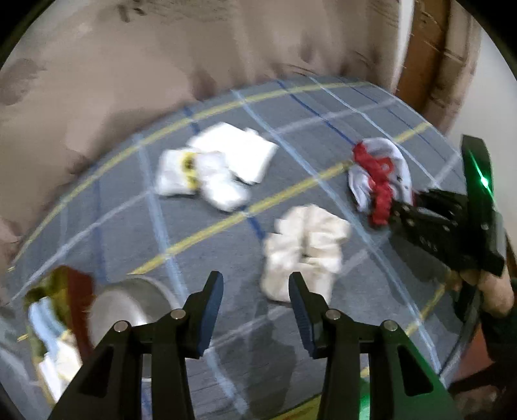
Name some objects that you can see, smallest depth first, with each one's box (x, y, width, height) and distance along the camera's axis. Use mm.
silver metal pot: [88, 276, 93, 70]; 151 mm
white cloth: [261, 204, 90, 99]; 175 mm
white cloth: [348, 138, 64, 74]; 188 mm
white cloth: [195, 152, 55, 60]; 212 mm
white cloth: [155, 148, 42, 48]; 217 mm
white cloth: [187, 122, 91, 62]; 239 mm

